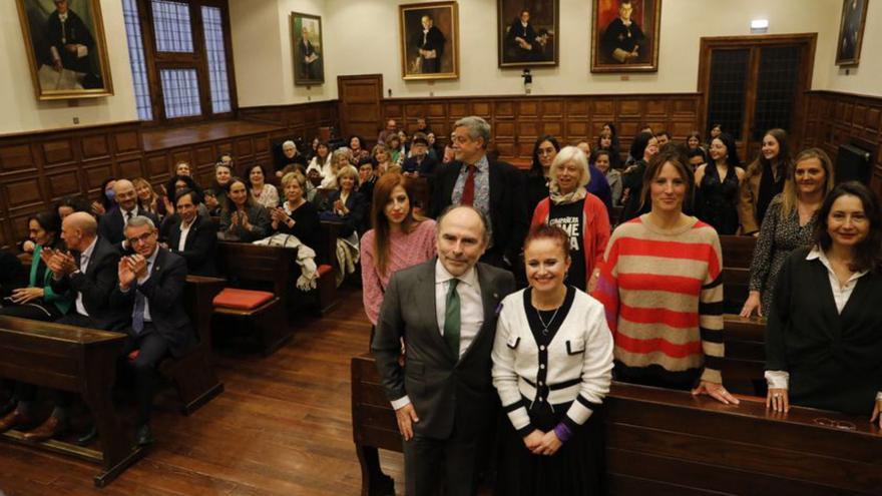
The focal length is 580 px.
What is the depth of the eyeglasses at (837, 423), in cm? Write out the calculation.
Edges: (813, 420), (856, 427)
True size ≈ 15.5 cm
Size in pixels = √((856 − 813)² + (427 − 420)²) = 44 px
Distance from the camera = focal length × true size ÷ size in pixels = 580 × 15.5 ÷ 44 = 204.3 cm
